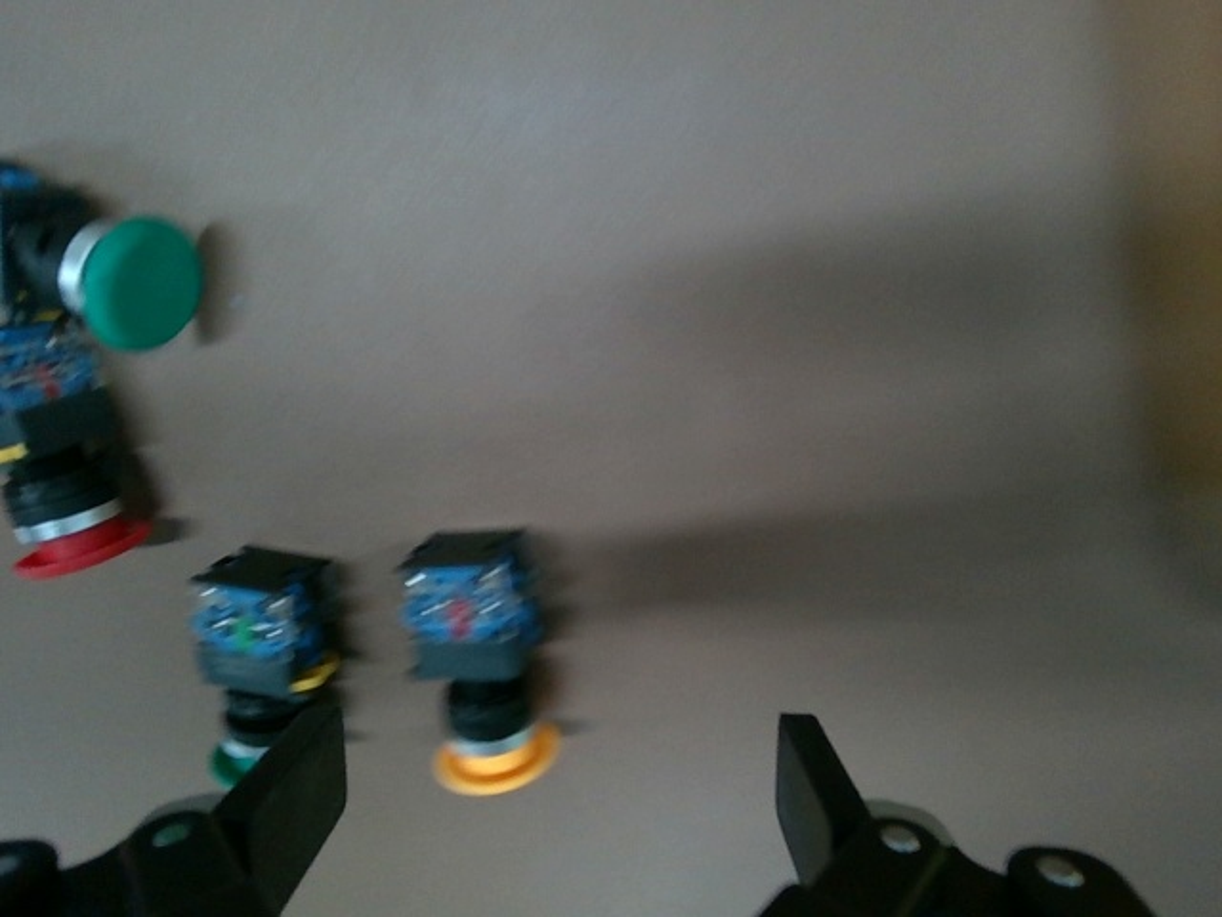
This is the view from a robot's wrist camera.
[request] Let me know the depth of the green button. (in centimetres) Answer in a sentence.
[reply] The green button lies at roughly 19.8 cm from the camera.
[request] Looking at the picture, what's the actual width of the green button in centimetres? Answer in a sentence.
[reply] The physical width of the green button comes out to 3.2 cm.
